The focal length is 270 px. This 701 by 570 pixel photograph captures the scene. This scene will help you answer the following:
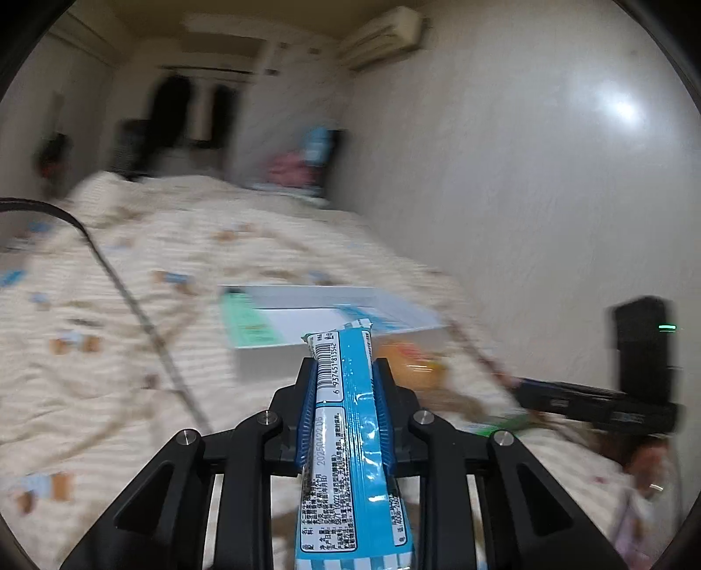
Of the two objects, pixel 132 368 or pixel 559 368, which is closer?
pixel 132 368

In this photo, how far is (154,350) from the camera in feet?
0.932

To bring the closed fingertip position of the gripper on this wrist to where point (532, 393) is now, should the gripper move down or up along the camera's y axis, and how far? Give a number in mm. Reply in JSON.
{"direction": "down", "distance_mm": 32}

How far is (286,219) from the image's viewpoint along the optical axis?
0.589m

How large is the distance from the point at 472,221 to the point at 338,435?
84.5cm

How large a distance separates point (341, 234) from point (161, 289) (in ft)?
1.474

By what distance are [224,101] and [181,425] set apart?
2.396 metres

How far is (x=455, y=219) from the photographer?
82.7 centimetres

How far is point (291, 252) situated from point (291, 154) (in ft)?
4.349

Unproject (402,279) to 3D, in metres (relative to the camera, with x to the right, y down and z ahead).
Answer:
(0.120, -0.040, 0.536)

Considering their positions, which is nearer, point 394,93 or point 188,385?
point 188,385

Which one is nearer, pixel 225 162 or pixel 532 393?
pixel 532 393

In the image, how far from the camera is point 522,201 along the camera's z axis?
0.595 meters

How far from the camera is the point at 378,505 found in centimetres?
6.9

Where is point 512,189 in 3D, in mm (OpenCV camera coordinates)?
(489, -318, 621)

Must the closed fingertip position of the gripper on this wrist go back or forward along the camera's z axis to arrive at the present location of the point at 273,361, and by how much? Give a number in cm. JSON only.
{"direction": "forward", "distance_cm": 8.4}

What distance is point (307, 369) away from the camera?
0.112 meters

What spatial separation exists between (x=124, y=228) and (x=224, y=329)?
1.847 feet

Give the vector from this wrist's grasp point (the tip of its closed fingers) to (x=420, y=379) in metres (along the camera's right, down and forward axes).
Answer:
(0.061, 0.028, 0.070)

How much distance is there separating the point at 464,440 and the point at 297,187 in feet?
5.565

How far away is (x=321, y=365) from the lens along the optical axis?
120mm

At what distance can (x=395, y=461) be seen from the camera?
7.0 cm

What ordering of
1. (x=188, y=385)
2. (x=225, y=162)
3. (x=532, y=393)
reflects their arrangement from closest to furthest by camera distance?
(x=532, y=393) < (x=188, y=385) < (x=225, y=162)

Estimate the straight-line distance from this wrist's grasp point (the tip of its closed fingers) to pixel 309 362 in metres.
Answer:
0.021

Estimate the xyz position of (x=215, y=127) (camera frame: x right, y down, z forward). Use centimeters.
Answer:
(-103.7, -139.5, 168.2)

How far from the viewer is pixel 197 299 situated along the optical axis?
0.402m

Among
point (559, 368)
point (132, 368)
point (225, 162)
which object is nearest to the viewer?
point (132, 368)
